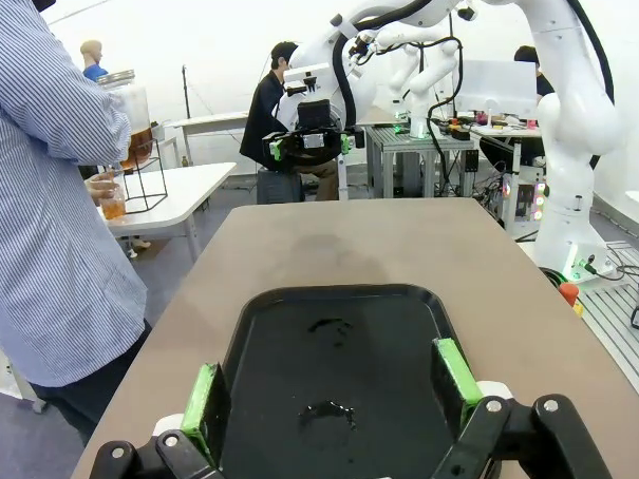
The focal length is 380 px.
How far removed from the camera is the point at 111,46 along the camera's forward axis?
3.370 meters

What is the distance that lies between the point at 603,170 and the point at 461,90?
1850 mm

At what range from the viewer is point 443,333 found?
1.430 ft

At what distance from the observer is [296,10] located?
332.0 centimetres

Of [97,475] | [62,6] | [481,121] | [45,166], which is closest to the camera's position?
[97,475]

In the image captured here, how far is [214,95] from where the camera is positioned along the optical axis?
372.7 cm

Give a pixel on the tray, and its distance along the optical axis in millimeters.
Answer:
[337,375], 395 millimeters

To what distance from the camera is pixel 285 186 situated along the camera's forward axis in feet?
8.399

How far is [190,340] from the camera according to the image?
460 millimetres

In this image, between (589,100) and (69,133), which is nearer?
(69,133)

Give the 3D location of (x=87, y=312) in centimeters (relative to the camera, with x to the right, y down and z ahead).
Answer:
(-31.8, 9.6, 44.8)

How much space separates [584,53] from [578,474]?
2.477 feet

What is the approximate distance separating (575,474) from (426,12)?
28.05 inches

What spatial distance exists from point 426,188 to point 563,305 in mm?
2051

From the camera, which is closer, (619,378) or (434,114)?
(619,378)

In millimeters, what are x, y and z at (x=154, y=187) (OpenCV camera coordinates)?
(-519, -169, 1121)

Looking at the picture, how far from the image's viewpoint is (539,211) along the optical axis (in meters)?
2.595

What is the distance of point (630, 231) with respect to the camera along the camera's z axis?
2.479 meters
